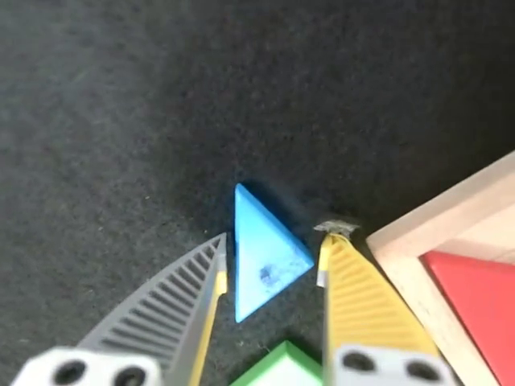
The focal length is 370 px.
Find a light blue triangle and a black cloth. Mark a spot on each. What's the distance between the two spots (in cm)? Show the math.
Light blue triangle: pixel (261, 257), depth: about 11.3 cm
Black cloth: pixel (121, 121), depth: about 10.8 cm
Difference in the image plane: about 5.9 cm
Depth difference = 11.3 - 10.8 = 0.5 cm
Straight-line distance = sqrt(difference in the image plane^2 + depth difference^2) = sqrt(5.9^2 + 0.5^2) = 5.9 cm
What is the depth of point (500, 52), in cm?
9.6
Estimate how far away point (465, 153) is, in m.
0.108
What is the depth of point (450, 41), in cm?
9.6
